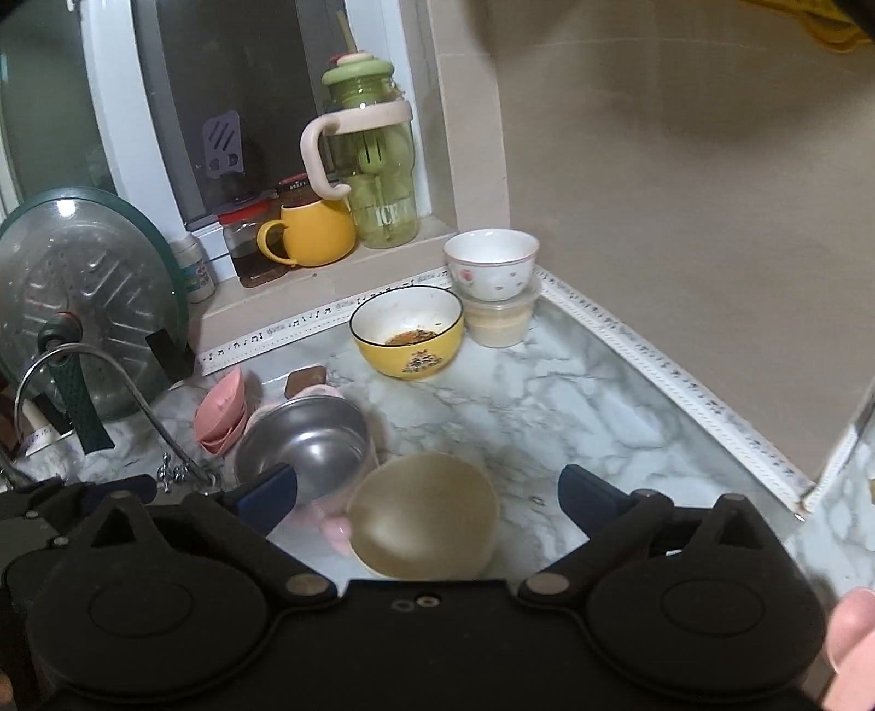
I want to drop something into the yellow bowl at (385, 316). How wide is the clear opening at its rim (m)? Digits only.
0.124

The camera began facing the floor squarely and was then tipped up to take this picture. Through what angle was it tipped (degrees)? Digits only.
53

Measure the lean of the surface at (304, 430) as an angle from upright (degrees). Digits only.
29

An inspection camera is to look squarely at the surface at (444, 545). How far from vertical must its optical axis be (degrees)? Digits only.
5

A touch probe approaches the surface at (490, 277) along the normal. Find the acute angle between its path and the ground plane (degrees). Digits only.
13

